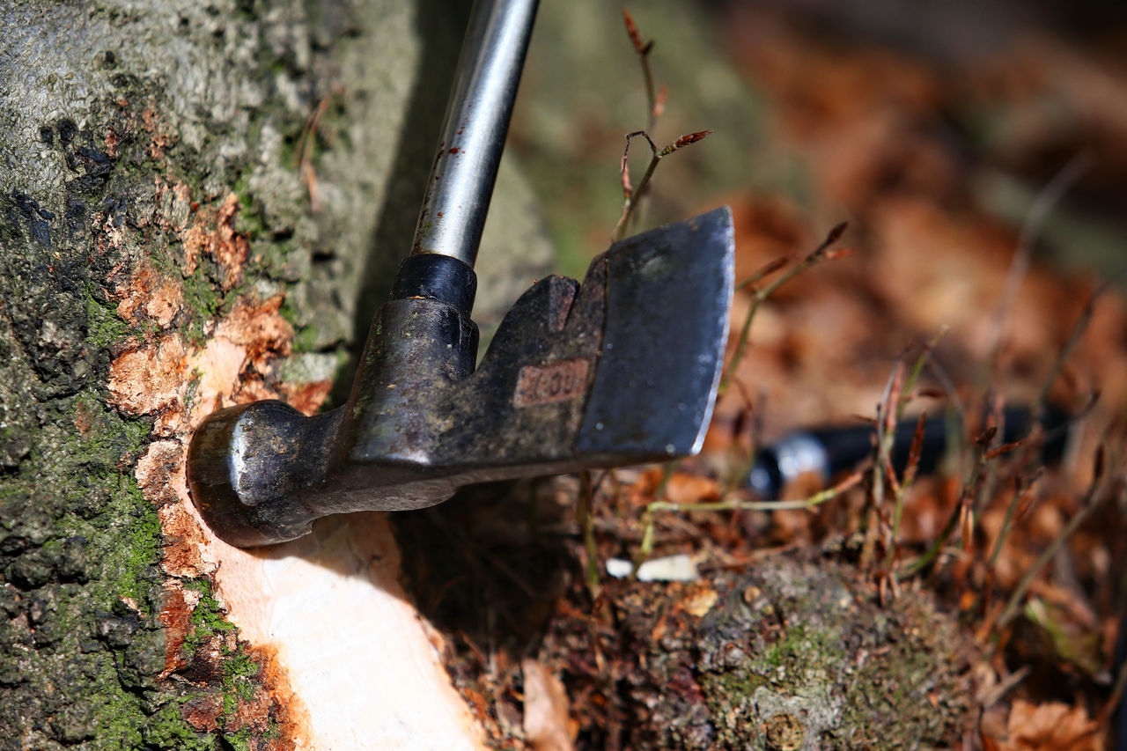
The z-distance from the camera to the axe head @ (495, 410) is 32 cm.
From the viewpoint of this photo, the axe blade @ (662, 342) is 30 cm away.
Along the camera's viewing axis, the point at (658, 614) is 39 cm out.
The point at (367, 613) is at a depth of 37 cm.
The range from the camera to the point at (242, 432) is 34 cm.
